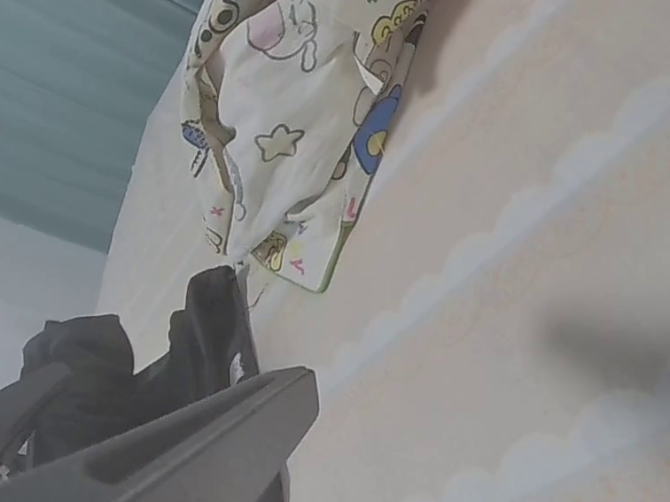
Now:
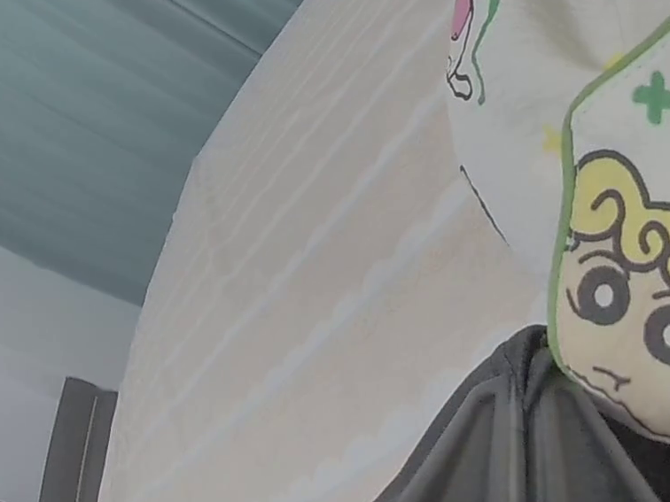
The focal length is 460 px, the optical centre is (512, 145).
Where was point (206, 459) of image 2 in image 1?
[152, 324]
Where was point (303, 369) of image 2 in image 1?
[194, 257]
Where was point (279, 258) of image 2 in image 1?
[191, 198]
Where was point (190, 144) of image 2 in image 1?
[148, 101]
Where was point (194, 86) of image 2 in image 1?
[147, 49]
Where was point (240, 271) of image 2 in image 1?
[173, 208]
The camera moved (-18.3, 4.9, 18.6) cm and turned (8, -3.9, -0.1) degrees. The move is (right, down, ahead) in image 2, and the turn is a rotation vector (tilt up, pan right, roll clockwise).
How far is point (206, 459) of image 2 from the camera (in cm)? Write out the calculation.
In image 1: (152, 324)
Lens distortion: too large to triangulate
Estimated depth ≈ 25.5 cm
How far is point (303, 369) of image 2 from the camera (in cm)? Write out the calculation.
In image 1: (194, 257)
Lens distortion: too large to triangulate
Estimated depth ≈ 22.0 cm
